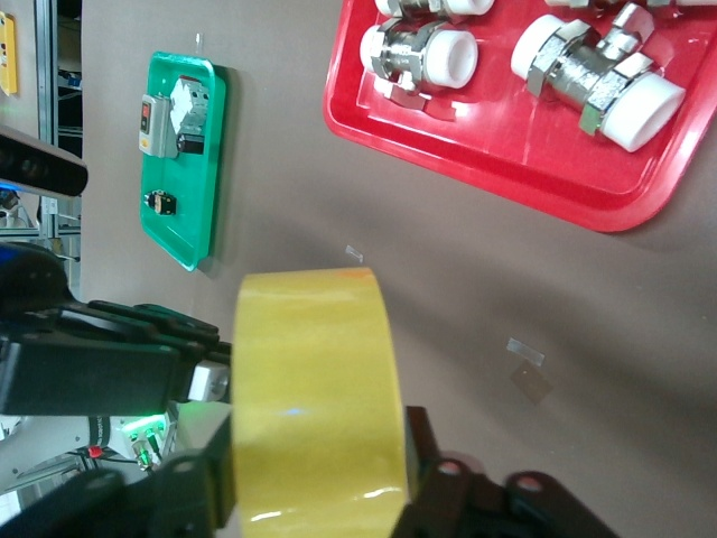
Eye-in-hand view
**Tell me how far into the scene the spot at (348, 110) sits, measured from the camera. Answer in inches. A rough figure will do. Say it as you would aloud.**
Eighteen inches.

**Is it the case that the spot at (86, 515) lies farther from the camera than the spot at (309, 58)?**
No.

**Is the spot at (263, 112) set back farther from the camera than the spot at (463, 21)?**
Yes.

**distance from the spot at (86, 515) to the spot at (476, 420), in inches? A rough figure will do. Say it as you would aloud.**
Fourteen inches.

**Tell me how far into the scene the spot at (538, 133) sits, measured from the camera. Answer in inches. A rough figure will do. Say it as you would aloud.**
Thirteen inches.

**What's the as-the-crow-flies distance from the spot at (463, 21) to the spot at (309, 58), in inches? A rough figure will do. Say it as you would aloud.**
Eight inches.

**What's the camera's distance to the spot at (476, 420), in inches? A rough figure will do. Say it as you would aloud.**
Fifteen inches.

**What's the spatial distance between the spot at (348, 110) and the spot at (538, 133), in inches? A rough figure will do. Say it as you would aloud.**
Eight inches.

